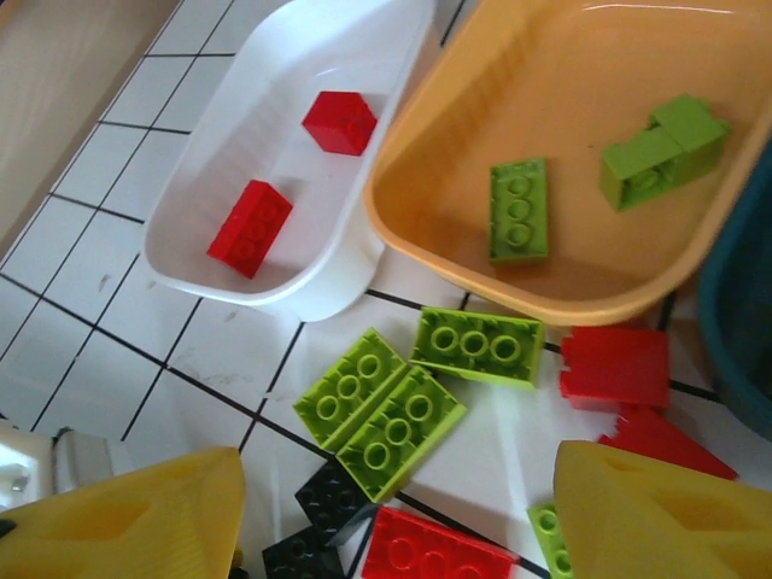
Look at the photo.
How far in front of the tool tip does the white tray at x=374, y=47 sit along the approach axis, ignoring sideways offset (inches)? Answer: About 14 in along the axis.
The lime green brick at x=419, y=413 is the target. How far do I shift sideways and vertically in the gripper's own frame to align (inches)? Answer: It's 1 in right and 4 in down.
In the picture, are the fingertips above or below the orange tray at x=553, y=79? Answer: The fingertips appear below the orange tray at x=553, y=79 in the picture.
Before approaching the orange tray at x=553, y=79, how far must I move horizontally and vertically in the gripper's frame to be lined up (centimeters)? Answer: Go 11 cm right and 6 cm up.
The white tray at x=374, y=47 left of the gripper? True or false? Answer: True
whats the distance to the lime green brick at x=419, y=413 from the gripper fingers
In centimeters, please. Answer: 15 cm.
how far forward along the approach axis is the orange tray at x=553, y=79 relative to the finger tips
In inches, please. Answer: 11 in in the pointing direction.
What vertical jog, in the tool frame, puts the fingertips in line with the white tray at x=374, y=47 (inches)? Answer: It's 3 in up in the gripper's frame.
